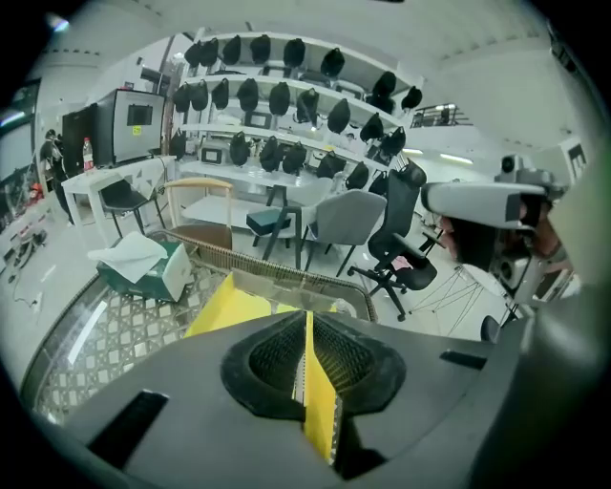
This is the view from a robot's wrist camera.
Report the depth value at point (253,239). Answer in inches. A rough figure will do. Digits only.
57
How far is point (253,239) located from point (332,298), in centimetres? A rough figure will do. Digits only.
136
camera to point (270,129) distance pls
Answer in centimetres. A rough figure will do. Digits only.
103
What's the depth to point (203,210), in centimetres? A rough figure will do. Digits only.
137
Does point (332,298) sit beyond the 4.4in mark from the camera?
Yes
